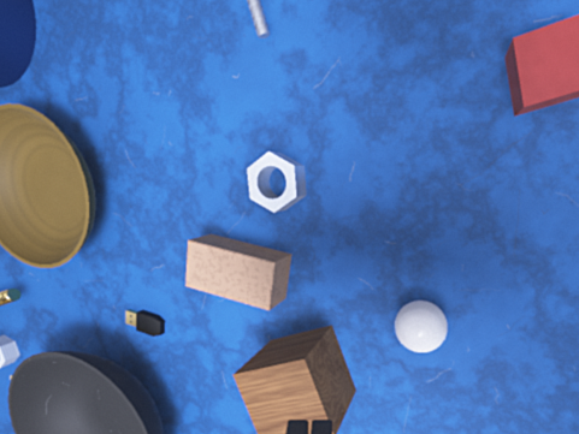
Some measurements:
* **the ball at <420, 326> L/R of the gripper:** Right.
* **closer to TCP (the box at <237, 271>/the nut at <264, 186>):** The box.
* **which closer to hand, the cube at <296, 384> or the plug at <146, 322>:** The cube.
